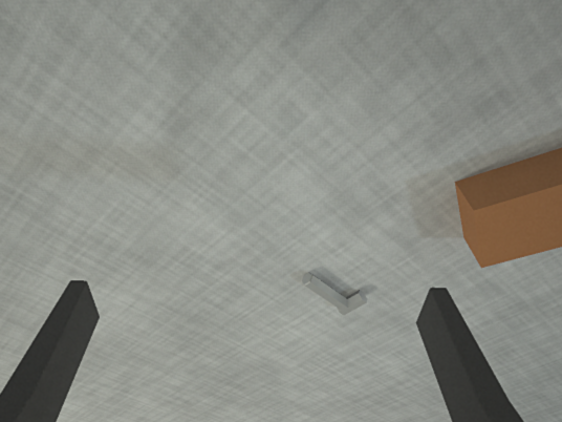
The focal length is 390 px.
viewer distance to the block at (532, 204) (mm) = 150
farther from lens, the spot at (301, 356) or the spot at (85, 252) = spot at (301, 356)
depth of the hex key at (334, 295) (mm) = 201
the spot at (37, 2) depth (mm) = 114
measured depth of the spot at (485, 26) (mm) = 126
